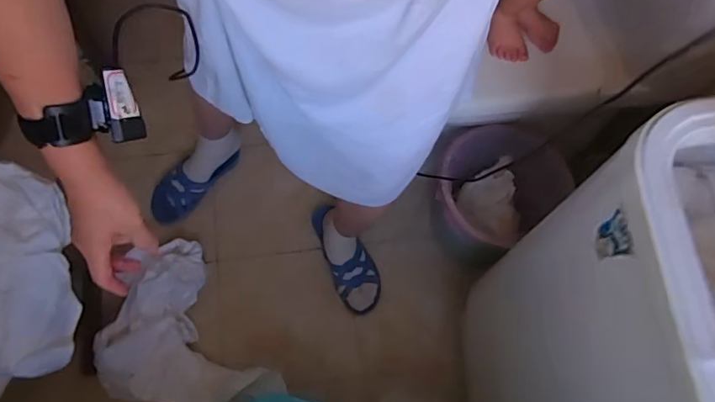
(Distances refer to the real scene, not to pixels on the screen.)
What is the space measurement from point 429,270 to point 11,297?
84.6cm

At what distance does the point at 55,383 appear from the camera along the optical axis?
1152mm

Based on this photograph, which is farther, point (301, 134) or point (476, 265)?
point (476, 265)

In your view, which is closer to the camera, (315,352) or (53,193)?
(53,193)

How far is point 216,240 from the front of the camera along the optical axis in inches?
48.27

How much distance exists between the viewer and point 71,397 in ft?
3.808

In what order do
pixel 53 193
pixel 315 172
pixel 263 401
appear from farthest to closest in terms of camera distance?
1. pixel 263 401
2. pixel 53 193
3. pixel 315 172

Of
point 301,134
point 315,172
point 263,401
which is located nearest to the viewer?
point 301,134

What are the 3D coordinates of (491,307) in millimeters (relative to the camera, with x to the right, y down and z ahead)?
(222, 176, 868)

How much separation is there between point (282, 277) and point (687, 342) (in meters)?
0.931

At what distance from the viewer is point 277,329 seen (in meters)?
1.179

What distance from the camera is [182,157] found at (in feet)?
3.970

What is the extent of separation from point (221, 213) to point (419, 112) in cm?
75.5

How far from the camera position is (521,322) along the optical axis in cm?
74.5

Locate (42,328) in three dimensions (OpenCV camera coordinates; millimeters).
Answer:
(-522, 210, 832)

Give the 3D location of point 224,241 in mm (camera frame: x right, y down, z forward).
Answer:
(-326, 98, 1232)

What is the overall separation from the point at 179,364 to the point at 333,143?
0.667 m

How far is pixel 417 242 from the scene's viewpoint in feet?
4.134

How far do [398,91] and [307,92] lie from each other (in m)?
0.109

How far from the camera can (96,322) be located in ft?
3.716

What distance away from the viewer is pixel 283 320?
3.912 ft

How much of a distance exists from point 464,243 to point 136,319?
753mm

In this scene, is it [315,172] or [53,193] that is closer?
[315,172]
